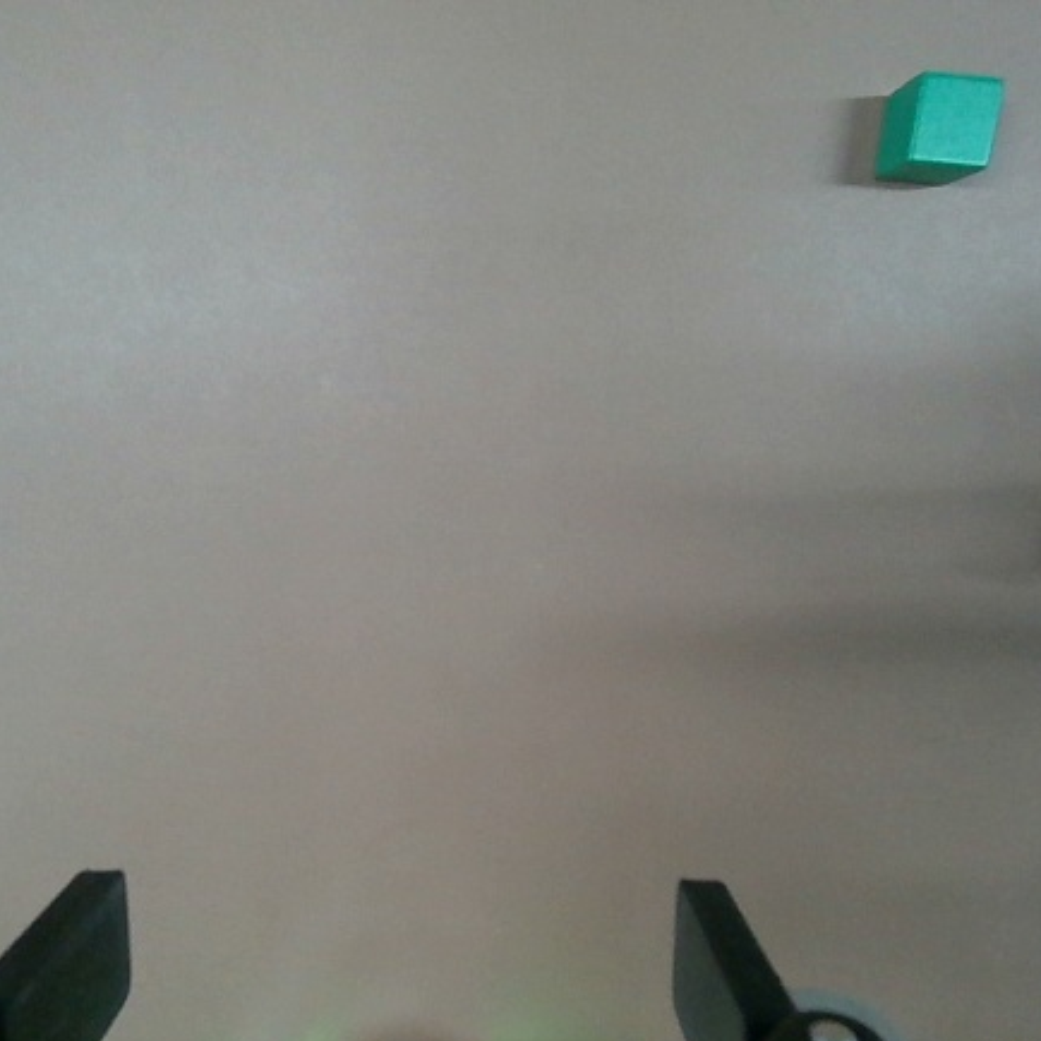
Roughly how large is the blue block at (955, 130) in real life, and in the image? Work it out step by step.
True span ~ 6.1 cm
Endpoints: (886, 122), (993, 135)
Span in the image = sqrt((993 - 886)**2 + (135 - 122)**2) = 108 px
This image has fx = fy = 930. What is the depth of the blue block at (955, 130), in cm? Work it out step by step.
Distance from the camera = focal length * true span / span in the image = 930 * 6.1 / 108 = 52.5 cm
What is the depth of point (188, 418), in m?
0.640
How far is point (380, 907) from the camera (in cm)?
71.8
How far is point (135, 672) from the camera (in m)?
0.682
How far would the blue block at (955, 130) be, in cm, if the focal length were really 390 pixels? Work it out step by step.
Distance from the camera = focal length * true span / span in the image = 390 * 6.1 / 108 = 22.0 cm
